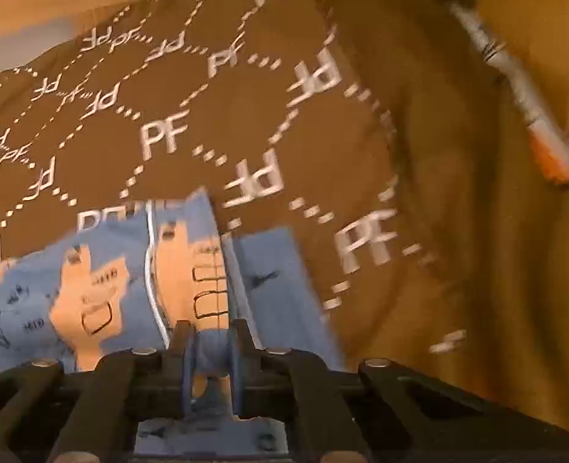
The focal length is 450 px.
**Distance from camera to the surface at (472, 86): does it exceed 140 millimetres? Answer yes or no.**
Yes.

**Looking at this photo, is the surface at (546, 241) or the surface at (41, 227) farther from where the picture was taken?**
The surface at (41, 227).

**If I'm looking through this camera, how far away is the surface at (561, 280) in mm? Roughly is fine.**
Around 138 millimetres.

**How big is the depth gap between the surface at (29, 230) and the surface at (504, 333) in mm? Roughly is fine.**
Around 137 millimetres.

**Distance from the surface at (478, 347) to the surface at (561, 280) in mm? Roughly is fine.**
Around 40 millimetres.

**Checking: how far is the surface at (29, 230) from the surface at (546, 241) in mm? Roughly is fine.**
Around 305 millimetres.

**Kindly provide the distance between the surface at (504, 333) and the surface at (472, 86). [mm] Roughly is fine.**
Around 180 millimetres.

